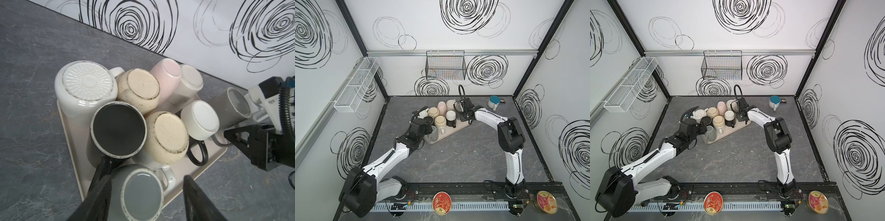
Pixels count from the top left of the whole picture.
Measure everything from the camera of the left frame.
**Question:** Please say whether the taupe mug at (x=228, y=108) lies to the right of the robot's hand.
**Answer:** Yes.

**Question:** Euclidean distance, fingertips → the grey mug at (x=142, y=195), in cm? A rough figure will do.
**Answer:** I'd put it at 7 cm.

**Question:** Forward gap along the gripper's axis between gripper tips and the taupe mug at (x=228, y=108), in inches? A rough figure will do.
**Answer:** Something like 8 in.

